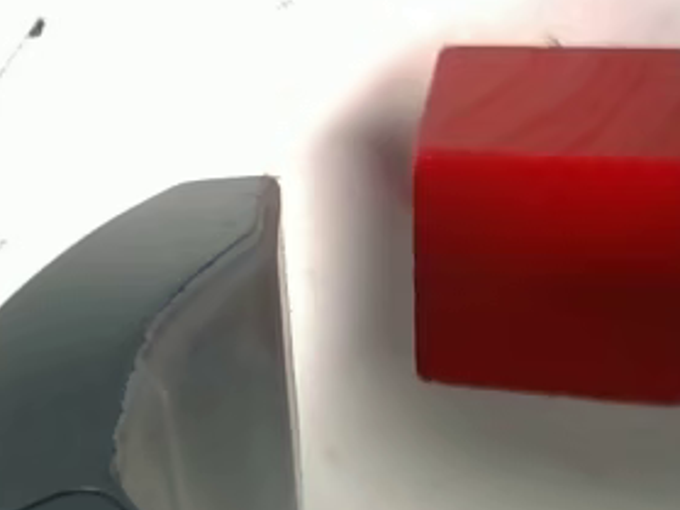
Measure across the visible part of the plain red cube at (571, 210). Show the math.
Real span ≈ 5.4 cm
Endpoints: (566, 394), (576, 48)
Span in the image = √((576 − 566)² + (394 − 48)²) = 346 px
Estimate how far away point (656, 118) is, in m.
0.128
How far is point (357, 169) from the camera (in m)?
0.175
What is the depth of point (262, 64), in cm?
16.9
